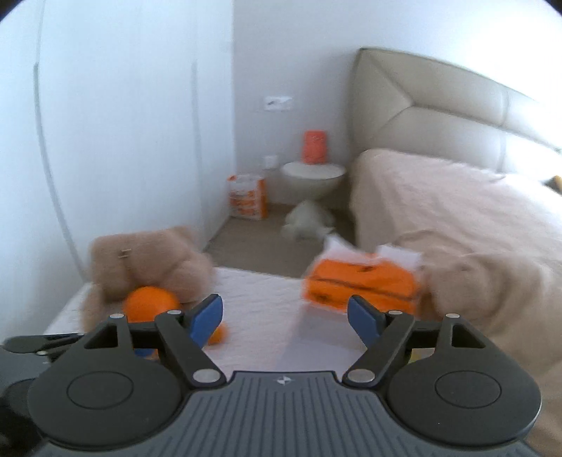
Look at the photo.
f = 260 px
How much distance lies between the surface at [328, 36] and the surface at [124, 246], point to point? In cm, please. Return JSON.
Answer:
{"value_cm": 148.0}
please estimate depth for the surface at [124, 246]
In cm, please. Return JSON.
Answer:
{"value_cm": 32.2}
So which is further, the surface at [328, 36] or the surface at [494, 187]? Return JSON.
Answer:
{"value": "surface at [328, 36]"}
Is the surface at [389, 337] more in the foreground than the surface at [256, 256]? Return JSON.
Answer:
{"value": true}
Compared with the surface at [479, 124], is the surface at [334, 350] closer to the camera? Return JSON.
Answer:
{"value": true}
